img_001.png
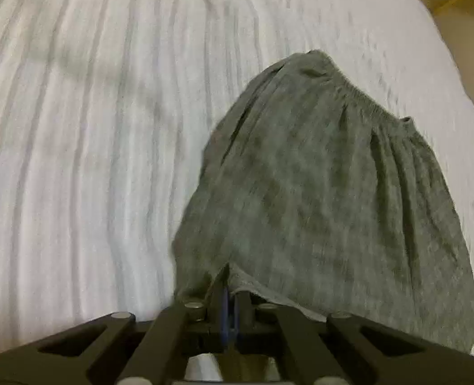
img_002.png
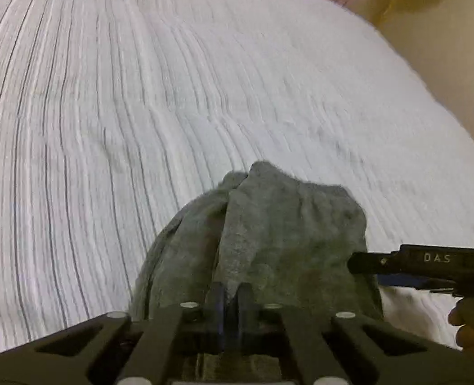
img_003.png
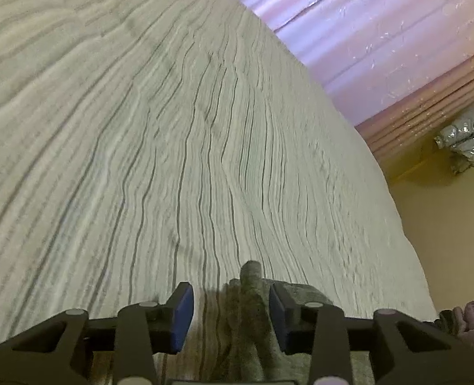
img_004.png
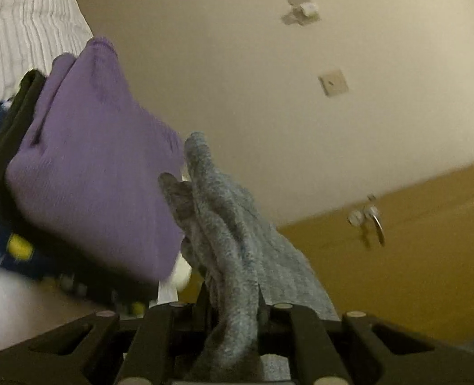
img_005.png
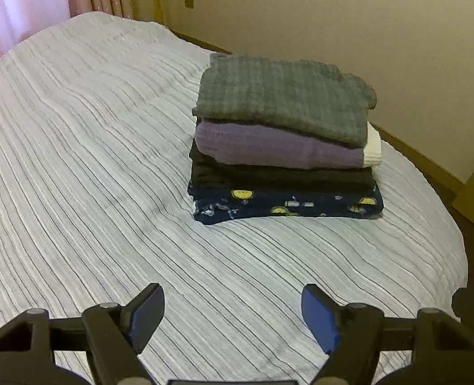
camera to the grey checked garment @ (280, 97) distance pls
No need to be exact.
496 mm
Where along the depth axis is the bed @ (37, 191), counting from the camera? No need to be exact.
579 mm
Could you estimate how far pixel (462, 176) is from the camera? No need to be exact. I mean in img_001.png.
569 mm
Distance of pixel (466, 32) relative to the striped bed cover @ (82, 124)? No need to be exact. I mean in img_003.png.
2128 mm
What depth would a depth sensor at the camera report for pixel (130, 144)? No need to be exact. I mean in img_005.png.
653 mm
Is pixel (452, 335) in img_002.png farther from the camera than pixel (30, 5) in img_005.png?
nope
